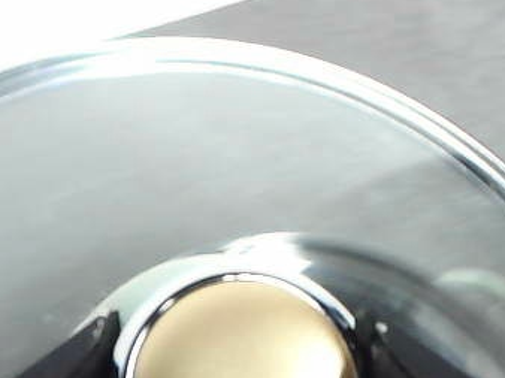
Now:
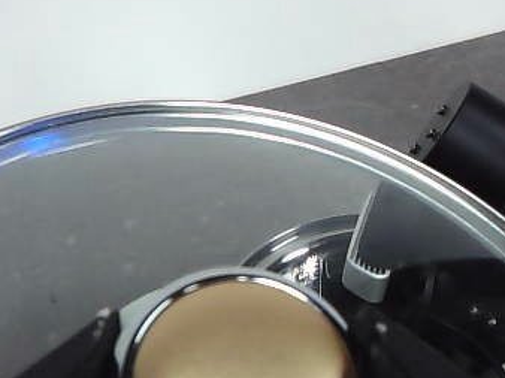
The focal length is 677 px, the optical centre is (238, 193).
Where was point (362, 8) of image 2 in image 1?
out of view
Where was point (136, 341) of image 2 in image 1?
moved
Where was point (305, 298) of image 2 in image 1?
moved
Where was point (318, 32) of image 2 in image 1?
out of view
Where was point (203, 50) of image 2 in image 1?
out of view
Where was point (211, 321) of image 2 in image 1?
moved
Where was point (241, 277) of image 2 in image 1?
moved
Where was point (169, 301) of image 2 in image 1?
moved
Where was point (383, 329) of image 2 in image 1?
on the gripper
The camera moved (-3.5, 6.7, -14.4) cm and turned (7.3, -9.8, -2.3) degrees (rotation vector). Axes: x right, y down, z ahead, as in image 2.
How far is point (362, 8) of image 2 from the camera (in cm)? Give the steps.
Match in image 1: out of view, so can't triangulate
Estimated depth: about 91.0 cm
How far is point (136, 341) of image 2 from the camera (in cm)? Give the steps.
Match in image 1: it moved, so can't triangulate
Estimated depth: about 11.4 cm
